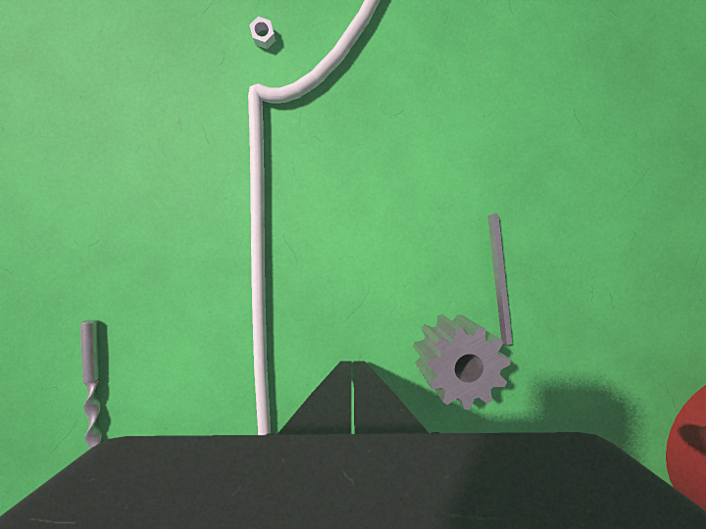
Say whether the nut is less than 10 inches from the pincer tips. Reply YES or NO. YES
Which way is the driver bit at pixel 499,278 from the hand, and how far along each of the hand's axes? 2.9 inches right, 1.8 inches up and 0.0 inches forward, relative to the hand.
For alignment with the drill bit at pixel 91,378, is a rightward move of the end effector required? Reply YES or NO. NO
Could you work out how far sideways the hand needs to shift to line up with the surface at 525,294? It comes to 3.6 inches right.
how much do we shift the wrist sideways to center the fingers on the gear It's 2.2 inches right.
Quick one: lateral offset from the jaws to the surface at 620,179? Approximately 5.5 inches right.
How far laterally do the gripper fingers have to travel to be aligned with the surface at 703,81? 7.1 inches right.
Along the gripper's forward direction, how far do the fingertips have left to the surface at 620,179? The surface at 620,179: 0.3 inches.
